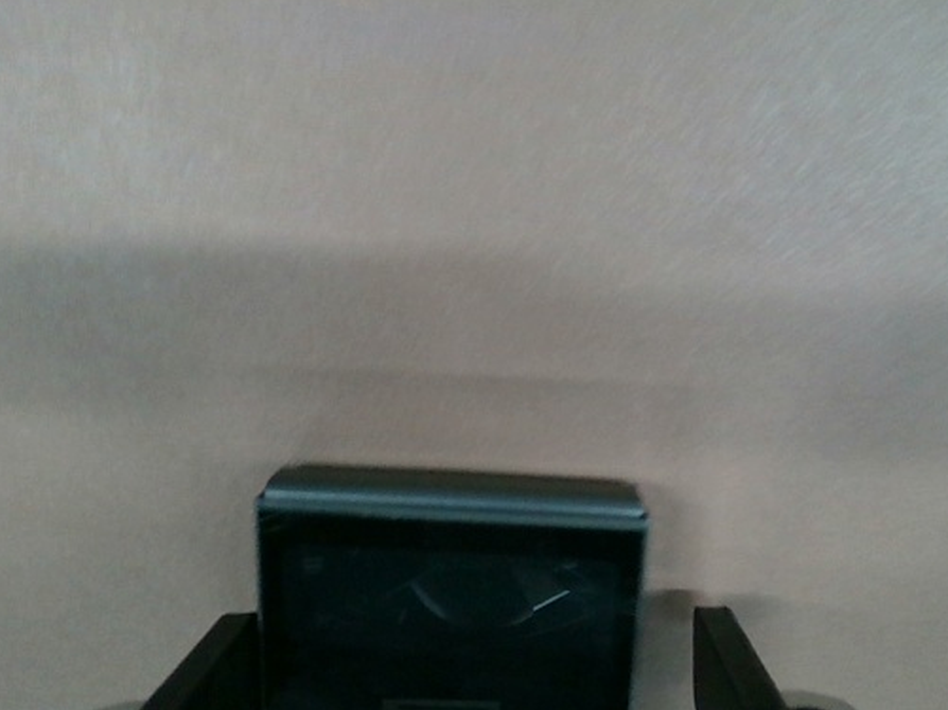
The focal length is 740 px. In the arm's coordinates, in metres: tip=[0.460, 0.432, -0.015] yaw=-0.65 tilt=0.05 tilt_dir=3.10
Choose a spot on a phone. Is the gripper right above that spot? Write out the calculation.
Phone: at (451, 659)
Going straight down, the gripper lands at: (478, 623)
Gap right in the image ~ -0.002 m
Gap up in the image ~ 0.007 m, after correcting for the viewing angle (in raw pixels, the point is below the landing spot)
Image right, in the arm's axes = (cos(yaw), sin(yaw)) = (cos(-0.65), sin(-0.65)) = (0.796, -0.605)
Image up, in the arm's axes = (-sin(yaw), cos(yaw)) = (0.605, 0.796)
Move = gap right * image right + gap up * image up = -0.002 * (0.796, -0.605) + 0.007 * (0.605, 0.796) = (0.003, 0.007) m
New position = tip + move = (0.460, 0.432) + (0.003, 0.007) = (0.463, 0.439) m
Distance to move = sqrt(0.003**2 + 0.007**2) = 0.008 m
Lined up (within 0.02 m)? 0.008 < 0.02, so yes
